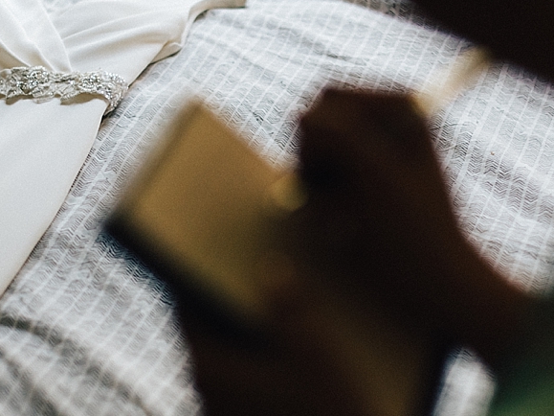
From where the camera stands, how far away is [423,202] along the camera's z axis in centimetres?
26

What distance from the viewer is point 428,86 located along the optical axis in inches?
29.2

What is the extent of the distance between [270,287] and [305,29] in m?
0.78

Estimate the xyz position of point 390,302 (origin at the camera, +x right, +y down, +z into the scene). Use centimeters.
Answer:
(5, 4, 30)

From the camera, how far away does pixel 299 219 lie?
13.5 inches

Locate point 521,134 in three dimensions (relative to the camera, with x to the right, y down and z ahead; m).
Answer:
(0.32, -0.10, 0.90)

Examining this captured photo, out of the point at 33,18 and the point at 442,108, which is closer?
the point at 442,108

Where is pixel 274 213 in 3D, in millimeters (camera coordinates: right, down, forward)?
(-1, 2, 358)

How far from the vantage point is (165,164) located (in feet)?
1.22

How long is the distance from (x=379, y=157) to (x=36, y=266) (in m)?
0.65

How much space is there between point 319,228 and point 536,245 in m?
0.44

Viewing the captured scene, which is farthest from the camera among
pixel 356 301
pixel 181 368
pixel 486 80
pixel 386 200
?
pixel 486 80

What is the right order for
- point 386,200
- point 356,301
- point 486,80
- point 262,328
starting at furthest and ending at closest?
1. point 486,80
2. point 262,328
3. point 356,301
4. point 386,200

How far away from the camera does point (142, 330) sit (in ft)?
2.43

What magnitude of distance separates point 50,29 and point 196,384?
2.35ft

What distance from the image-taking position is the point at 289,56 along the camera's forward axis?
41.7 inches

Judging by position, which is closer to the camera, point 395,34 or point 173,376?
point 173,376

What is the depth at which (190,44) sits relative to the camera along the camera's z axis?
3.67ft

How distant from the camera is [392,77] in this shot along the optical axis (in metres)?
0.97

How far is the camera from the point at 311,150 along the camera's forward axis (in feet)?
0.85

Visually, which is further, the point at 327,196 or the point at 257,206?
the point at 257,206

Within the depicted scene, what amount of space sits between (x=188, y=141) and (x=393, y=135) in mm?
149

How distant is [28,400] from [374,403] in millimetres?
420
